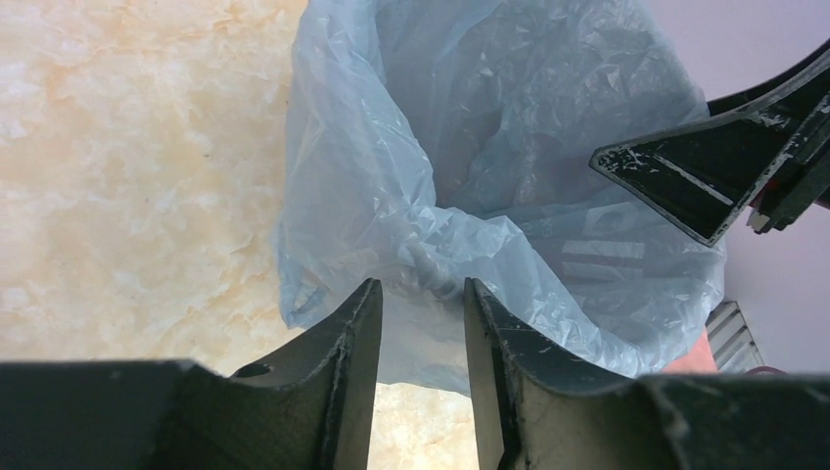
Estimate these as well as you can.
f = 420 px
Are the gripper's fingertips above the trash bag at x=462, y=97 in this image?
no
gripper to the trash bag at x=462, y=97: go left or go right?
right
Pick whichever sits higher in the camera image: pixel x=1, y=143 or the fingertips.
pixel x=1, y=143
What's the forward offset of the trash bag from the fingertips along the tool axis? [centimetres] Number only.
22.4
